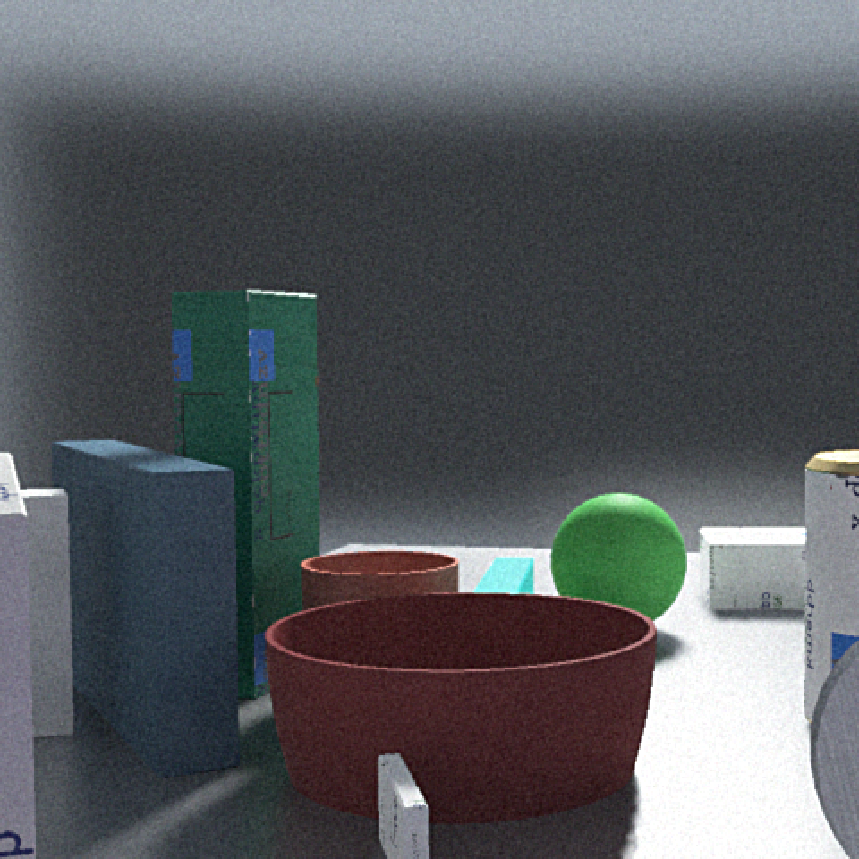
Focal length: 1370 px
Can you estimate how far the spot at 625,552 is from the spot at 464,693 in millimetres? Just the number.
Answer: 287
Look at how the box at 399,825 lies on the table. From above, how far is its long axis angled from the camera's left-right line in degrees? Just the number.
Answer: 80
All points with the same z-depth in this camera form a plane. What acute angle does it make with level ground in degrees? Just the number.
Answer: 87
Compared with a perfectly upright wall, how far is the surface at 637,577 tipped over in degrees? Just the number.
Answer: 4
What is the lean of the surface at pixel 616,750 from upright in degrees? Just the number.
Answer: 12
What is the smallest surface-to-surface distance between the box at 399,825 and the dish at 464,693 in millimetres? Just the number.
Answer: 8
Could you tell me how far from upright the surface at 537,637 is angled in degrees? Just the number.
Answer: 6
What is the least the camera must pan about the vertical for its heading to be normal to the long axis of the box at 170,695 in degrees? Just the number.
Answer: 65
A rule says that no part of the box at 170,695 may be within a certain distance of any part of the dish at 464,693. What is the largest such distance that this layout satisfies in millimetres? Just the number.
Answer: 11
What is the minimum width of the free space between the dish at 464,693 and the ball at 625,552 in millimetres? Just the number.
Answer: 145
